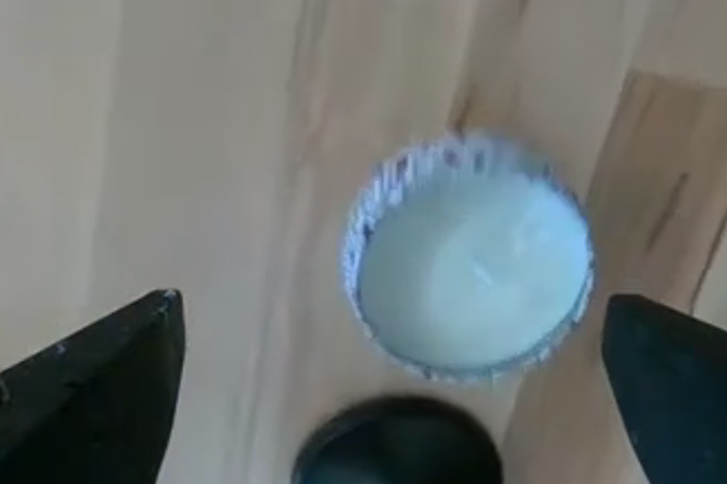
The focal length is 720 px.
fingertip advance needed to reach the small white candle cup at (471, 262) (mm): 69
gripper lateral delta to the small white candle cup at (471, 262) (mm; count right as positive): +22
